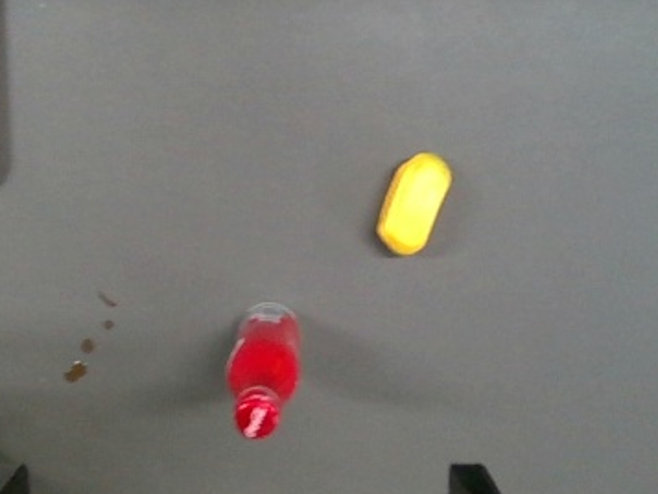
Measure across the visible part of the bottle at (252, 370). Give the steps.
Actual span ≈ 5.2 cm
Edge pixels: (227, 370), (299, 370)
Apparent span = 299 − 227 = 72 px
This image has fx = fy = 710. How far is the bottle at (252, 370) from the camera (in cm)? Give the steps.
Distance from the camera = focal length × actual span ÷ apparent span = 710 × 5.2 ÷ 72 = 51.3 cm
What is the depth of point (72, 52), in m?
0.59
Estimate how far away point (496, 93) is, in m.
0.59
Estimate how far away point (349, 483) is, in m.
0.65
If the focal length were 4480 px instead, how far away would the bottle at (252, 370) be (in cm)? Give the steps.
Distance from the camera = focal length × actual span ÷ apparent span = 4480 × 5.2 ÷ 72 = 323.6 cm
